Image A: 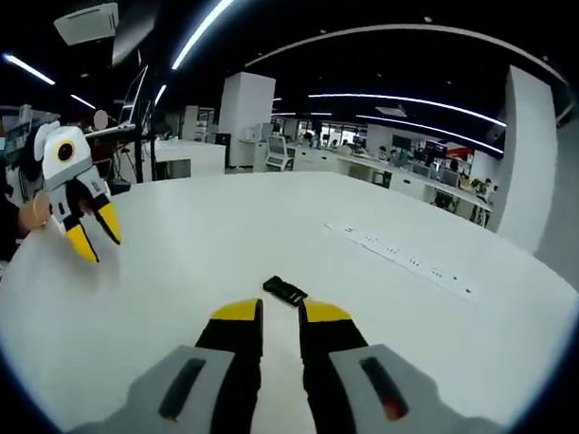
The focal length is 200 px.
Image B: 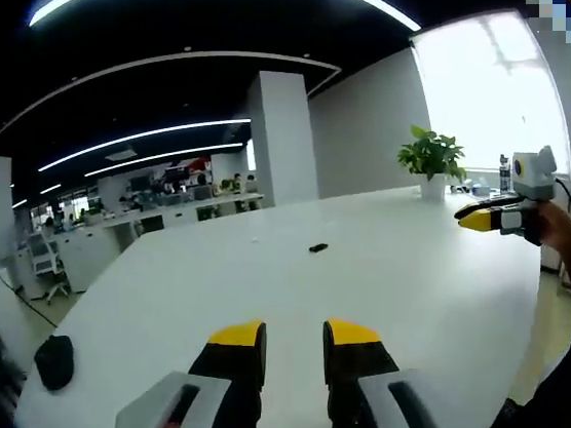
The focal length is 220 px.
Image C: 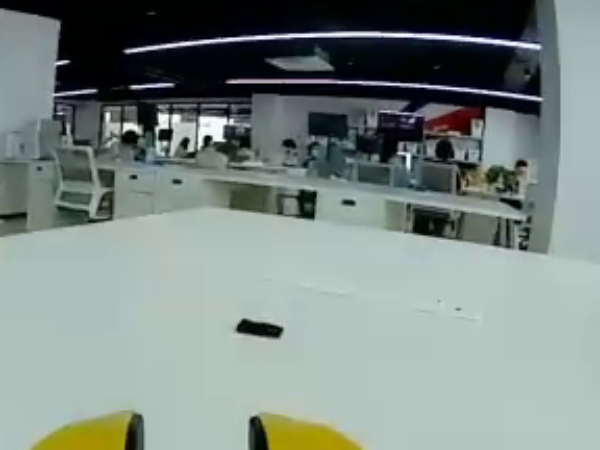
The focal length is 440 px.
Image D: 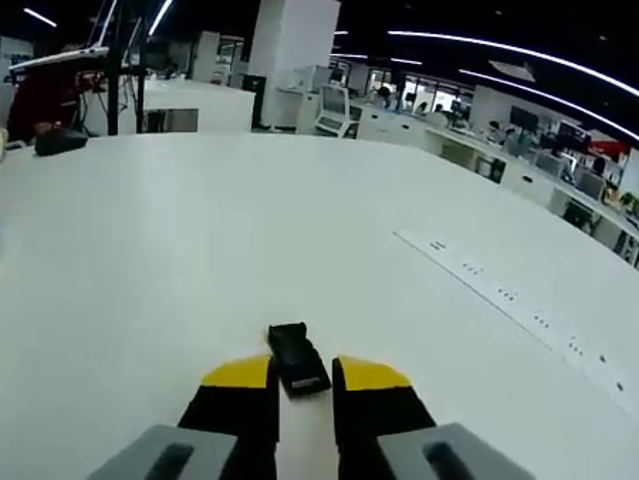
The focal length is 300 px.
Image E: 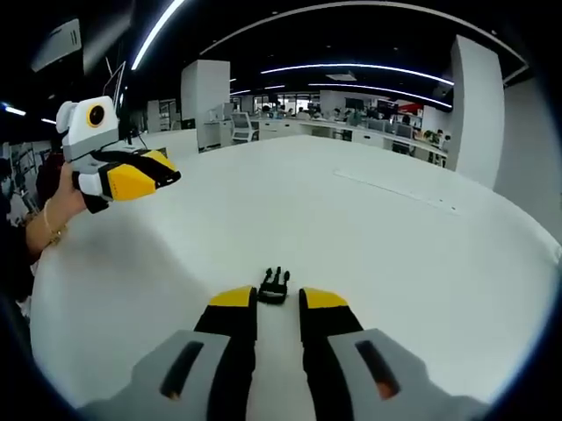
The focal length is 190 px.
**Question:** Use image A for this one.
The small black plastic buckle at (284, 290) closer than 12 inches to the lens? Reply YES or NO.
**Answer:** YES

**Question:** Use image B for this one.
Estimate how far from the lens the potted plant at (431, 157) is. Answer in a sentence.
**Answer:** In camera coordinates, the potted plant at (431, 157) has a depth of 33.2 inches.

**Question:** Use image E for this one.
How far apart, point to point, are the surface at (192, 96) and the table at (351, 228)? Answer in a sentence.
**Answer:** The straight-line distance between the surface at (192, 96) and the table at (351, 228) is 190.6 inches.

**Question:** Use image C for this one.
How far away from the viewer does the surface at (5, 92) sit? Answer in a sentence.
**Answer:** Seen from the camera, the surface at (5, 92) lies at a depth of 147.8 inches.

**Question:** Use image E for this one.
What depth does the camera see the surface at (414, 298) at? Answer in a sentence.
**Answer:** Relative to the camera, the surface at (414, 298) sits at a depth of 4.9 inches.

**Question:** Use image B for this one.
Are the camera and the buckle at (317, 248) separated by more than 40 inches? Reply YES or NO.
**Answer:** NO

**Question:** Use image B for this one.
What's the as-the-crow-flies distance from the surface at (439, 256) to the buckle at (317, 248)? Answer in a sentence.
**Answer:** distance from the surface at (439, 256) to the buckle at (317, 248) is roughly 9.8 inches

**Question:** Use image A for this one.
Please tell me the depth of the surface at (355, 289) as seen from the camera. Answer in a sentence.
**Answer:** The surface at (355, 289) is at a depth of 8.2 inches.

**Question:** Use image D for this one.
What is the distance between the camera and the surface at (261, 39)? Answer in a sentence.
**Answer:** The z-distance from the camera to the surface at (261, 39) is 156.3 inches.

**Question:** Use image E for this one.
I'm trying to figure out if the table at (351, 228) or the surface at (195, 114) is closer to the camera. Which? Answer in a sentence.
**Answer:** In the depth comparison of the table at (351, 228) and the surface at (195, 114), the closer one is the table at (351, 228).

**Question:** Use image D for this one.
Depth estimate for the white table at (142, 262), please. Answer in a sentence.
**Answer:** The white table at (142, 262) appears at a camera distance of 7.4 inches.

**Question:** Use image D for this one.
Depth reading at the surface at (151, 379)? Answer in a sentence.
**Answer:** The surface at (151, 379) has a depth from the camera of 4.6 inches.

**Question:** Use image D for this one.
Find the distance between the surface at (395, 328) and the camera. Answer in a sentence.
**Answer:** The estimated depth of the surface at (395, 328) from the camera is 7.1 inches.

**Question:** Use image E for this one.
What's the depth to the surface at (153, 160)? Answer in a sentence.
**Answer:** The depth at the surface at (153, 160) is 5.4 inches.

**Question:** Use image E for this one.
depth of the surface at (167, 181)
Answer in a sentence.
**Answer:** The z-distance from the camera to the surface at (167, 181) is 5.4 inches.

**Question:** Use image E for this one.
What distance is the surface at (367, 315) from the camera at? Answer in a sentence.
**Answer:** Measured from the camera, the surface at (367, 315) is 4.7 inches away.

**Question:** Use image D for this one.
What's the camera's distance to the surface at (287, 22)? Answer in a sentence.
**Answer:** The depth of the surface at (287, 22) is 140.4 inches.

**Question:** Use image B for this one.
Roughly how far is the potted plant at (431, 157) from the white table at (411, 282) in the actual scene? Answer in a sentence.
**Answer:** Going straight from the potted plant at (431, 157) to the white table at (411, 282) covers 34.0 inches.

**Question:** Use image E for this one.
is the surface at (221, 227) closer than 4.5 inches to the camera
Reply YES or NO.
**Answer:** NO

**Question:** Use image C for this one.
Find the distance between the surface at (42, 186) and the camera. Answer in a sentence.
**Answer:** The depth at the surface at (42, 186) is 136.2 inches.

